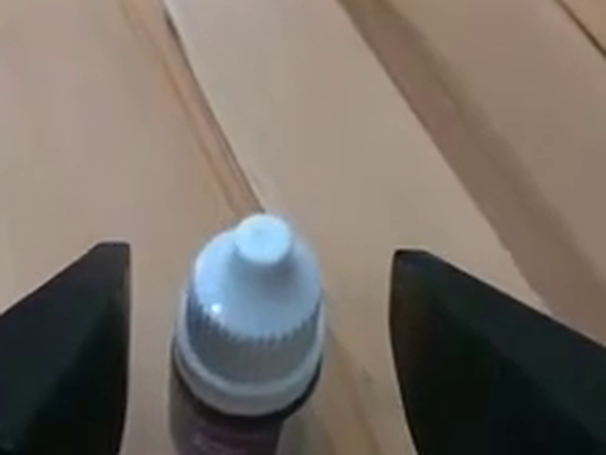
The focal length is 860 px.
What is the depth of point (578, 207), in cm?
14.9
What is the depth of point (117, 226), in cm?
14.3
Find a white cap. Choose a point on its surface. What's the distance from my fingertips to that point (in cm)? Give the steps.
Where the fingertips would meet: at (279, 292), depth ≈ 11.0 cm
White cap: at (250, 324), depth ≈ 9.4 cm
Ahead = object depth - fingertip depth = 9.4 - 11.0 = -1.6 cm
Right of the fingertips ≈ -0.5 cm
Down from the fingertips ≈ 0.1 cm
Straight-line distance = √(ahead² + right² + down²) = √((-1.6)² + (-0.5)² + 0.1²) = 1.7 cm
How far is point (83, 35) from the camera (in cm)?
17.1
